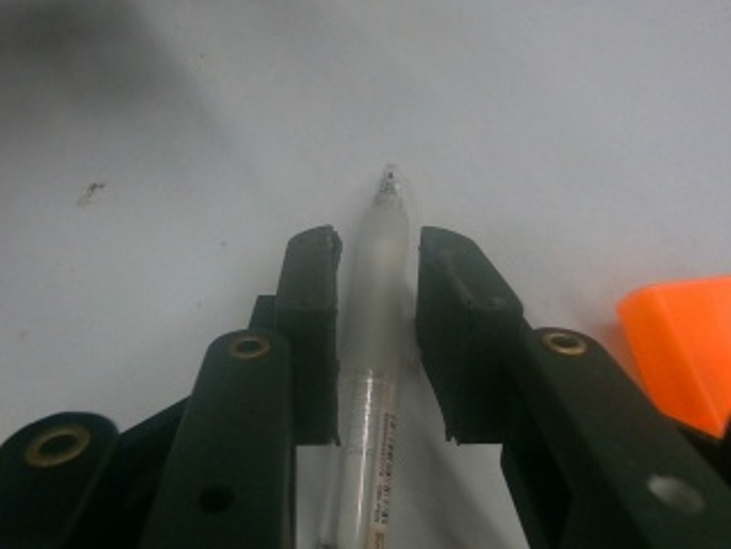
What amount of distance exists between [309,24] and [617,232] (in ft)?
0.37

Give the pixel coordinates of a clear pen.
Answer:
(378, 298)

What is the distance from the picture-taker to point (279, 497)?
48mm

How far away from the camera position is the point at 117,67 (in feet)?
0.47

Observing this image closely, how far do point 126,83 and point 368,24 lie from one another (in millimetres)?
78

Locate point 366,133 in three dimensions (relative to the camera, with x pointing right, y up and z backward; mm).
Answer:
(0, 38, -136)

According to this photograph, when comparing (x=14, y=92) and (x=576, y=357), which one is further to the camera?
(x=14, y=92)

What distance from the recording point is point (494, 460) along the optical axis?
0.10 metres

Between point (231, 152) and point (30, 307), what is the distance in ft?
0.20

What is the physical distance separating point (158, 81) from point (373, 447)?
11.7 centimetres

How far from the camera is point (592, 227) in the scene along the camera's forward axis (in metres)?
0.13

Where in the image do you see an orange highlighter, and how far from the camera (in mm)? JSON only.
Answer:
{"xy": [711, 341], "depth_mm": 97}

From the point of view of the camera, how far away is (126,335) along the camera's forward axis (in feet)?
0.34

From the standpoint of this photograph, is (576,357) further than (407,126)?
No

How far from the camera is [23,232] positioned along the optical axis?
0.11 meters

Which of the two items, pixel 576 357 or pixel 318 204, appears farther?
pixel 318 204

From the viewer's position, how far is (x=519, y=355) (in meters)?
0.07

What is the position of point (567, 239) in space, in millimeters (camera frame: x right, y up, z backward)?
(49, 9, -124)

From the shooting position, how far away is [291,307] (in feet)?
0.24
